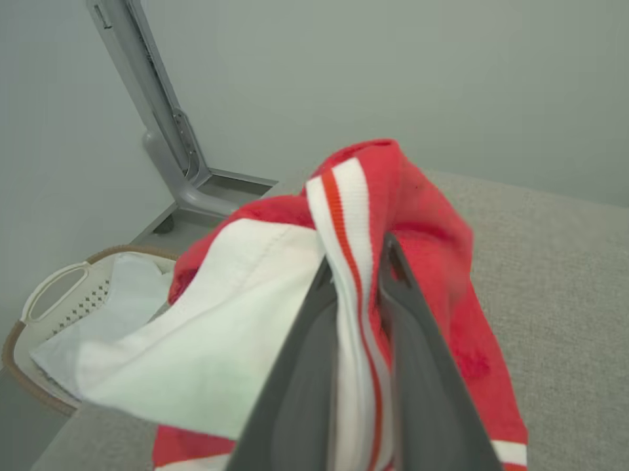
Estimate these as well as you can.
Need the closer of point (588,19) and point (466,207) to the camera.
point (466,207)
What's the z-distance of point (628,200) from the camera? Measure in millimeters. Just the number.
453
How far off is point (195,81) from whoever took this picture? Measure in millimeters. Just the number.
663
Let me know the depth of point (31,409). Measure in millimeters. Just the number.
507
